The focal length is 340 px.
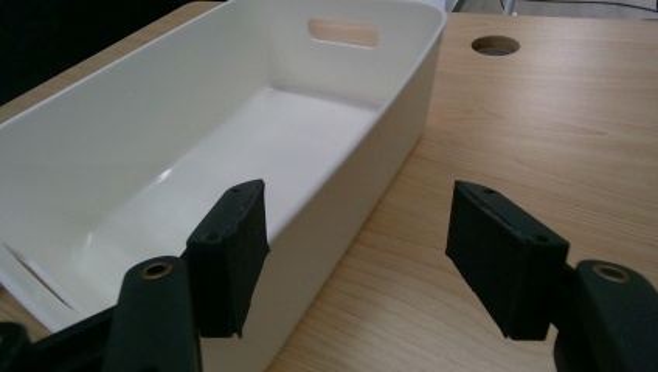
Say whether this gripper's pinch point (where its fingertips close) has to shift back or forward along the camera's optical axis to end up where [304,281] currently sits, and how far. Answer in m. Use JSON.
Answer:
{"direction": "forward", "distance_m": 0.056}

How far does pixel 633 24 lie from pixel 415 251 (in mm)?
385

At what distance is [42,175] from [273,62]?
0.721 ft

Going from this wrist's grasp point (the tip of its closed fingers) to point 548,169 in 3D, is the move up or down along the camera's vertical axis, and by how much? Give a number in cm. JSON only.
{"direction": "up", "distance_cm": 2.1}

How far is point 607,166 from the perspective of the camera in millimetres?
237

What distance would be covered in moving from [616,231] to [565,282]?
7.13 inches

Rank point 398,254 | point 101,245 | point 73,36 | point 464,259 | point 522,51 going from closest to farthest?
point 464,259, point 398,254, point 101,245, point 522,51, point 73,36

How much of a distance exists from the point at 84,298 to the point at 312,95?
0.835ft

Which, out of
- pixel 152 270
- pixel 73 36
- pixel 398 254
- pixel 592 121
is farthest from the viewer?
pixel 73 36

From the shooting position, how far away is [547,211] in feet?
0.71

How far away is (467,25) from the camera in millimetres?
413

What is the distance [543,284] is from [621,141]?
0.843 feet

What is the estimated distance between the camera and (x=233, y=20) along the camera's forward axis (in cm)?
30.7

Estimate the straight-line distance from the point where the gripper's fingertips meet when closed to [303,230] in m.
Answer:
0.04

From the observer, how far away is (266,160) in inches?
11.33

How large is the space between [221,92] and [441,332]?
0.27 metres

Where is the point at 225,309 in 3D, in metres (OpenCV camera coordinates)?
(-0.022, 0.027, 0.073)

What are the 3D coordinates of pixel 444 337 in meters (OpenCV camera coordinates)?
(0.061, 0.078, 0.175)

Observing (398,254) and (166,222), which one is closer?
(398,254)

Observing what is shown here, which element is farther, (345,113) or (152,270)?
(345,113)

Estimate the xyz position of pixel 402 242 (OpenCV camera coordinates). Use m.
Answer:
(0.048, 0.036, 0.216)

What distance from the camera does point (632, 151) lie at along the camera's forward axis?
243mm

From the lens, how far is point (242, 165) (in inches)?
11.31

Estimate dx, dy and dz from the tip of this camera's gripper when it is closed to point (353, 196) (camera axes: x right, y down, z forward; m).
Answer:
(0.005, -0.003, 0.068)

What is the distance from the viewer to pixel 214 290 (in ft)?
0.24

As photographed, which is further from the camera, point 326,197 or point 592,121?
point 592,121

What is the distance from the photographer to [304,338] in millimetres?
184
